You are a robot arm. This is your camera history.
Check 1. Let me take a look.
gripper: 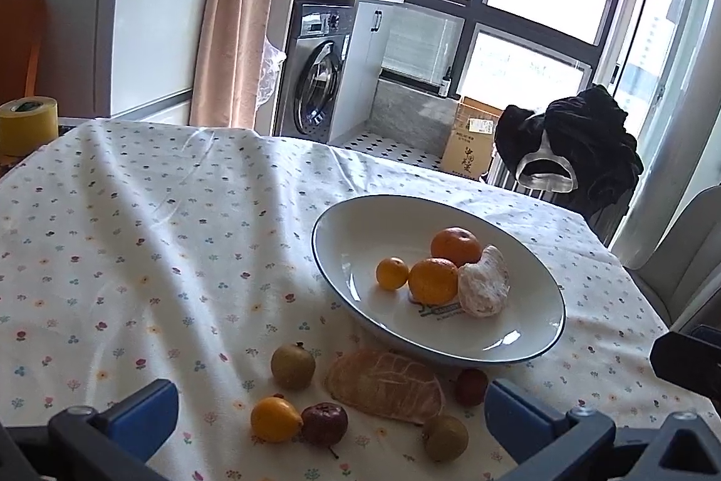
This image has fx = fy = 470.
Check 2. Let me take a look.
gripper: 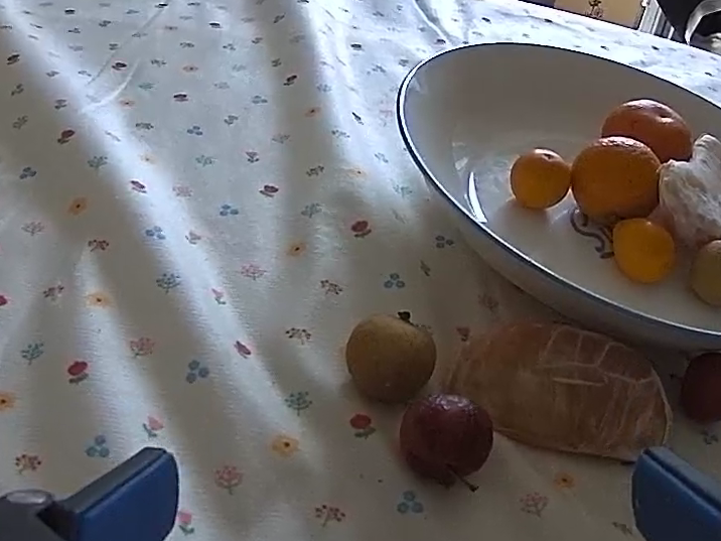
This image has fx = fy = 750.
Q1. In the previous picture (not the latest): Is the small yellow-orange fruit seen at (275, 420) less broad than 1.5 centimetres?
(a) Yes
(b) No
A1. b

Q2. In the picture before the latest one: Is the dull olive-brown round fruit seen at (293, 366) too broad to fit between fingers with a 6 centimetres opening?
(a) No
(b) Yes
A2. a

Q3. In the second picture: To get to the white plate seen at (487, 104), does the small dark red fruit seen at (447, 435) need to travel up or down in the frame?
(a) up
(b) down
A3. a

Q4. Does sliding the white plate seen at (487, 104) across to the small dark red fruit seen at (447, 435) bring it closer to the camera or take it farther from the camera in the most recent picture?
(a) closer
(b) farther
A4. a

